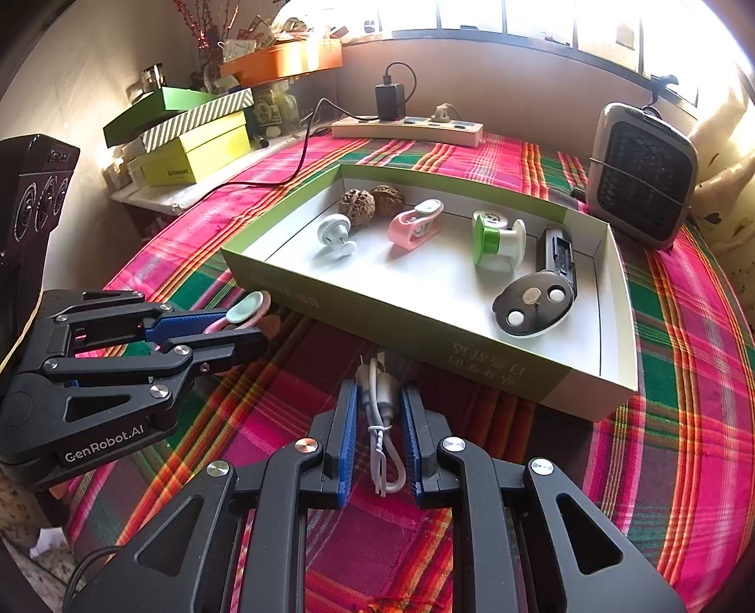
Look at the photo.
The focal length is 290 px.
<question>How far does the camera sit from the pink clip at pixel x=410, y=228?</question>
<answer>18.5 cm.</answer>
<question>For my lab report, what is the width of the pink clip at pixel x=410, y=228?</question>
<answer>2.5 cm.</answer>
